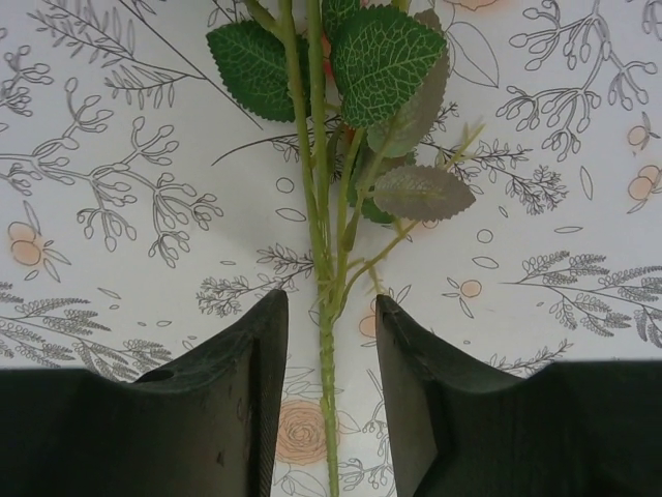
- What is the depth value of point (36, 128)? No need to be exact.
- approximately 14 centimeters
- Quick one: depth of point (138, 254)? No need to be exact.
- approximately 16 centimeters
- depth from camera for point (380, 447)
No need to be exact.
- approximately 19 centimeters
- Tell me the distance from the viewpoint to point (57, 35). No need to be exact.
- approximately 13 centimeters
